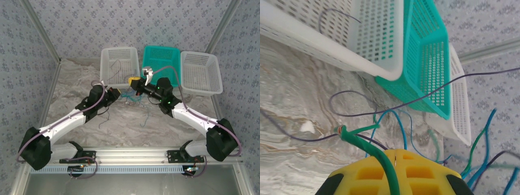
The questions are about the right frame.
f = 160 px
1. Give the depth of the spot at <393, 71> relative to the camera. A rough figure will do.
The camera is 0.26 metres from the spot at <393, 71>.
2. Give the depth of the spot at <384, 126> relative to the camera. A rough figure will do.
The camera is 0.38 metres from the spot at <384, 126>.
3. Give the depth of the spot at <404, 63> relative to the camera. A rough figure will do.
The camera is 0.28 metres from the spot at <404, 63>.
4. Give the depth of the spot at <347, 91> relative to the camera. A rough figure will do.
The camera is 0.30 metres from the spot at <347, 91>.
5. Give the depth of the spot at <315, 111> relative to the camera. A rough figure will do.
The camera is 0.25 metres from the spot at <315, 111>.
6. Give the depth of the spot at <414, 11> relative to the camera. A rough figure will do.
The camera is 0.51 metres from the spot at <414, 11>.
